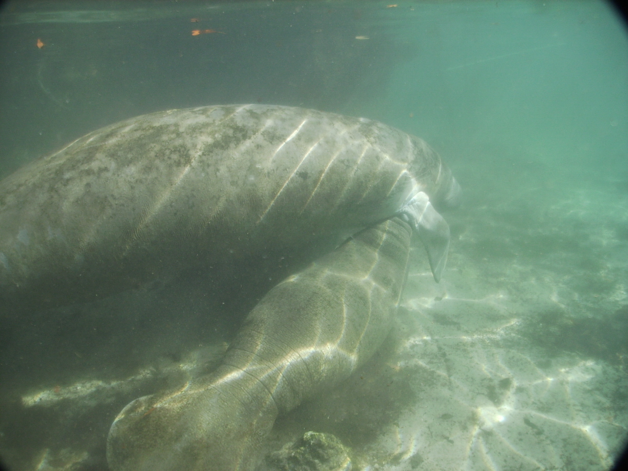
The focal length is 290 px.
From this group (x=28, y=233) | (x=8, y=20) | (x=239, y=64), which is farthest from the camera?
(x=239, y=64)

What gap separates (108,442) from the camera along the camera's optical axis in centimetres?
212

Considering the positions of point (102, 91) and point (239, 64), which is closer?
point (102, 91)

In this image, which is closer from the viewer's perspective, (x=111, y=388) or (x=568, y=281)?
(x=111, y=388)

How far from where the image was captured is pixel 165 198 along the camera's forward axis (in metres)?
2.86

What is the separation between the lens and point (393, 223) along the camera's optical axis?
441cm

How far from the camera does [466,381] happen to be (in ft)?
11.8

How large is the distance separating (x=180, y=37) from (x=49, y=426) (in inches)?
1028

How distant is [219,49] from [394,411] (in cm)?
3018

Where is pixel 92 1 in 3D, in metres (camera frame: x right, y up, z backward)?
(-9.63, 10.17, -12.70)

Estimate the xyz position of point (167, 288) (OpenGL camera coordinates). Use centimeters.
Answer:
(-169, -61, -336)

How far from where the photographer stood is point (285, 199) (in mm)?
3293

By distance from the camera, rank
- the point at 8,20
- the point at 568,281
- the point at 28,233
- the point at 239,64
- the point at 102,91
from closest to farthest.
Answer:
1. the point at 28,233
2. the point at 568,281
3. the point at 8,20
4. the point at 102,91
5. the point at 239,64

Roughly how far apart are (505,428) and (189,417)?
125 inches

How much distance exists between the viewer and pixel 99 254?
9.21ft

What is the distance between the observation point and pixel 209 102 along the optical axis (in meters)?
18.0

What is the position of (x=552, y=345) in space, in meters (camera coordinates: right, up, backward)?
(3.54, -1.63, -4.33)

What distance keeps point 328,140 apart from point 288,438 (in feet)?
10.6

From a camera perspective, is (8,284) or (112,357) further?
(112,357)

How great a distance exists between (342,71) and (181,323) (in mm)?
18665

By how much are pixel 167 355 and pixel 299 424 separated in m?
1.78

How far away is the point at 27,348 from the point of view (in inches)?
120

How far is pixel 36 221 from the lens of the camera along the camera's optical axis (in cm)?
264
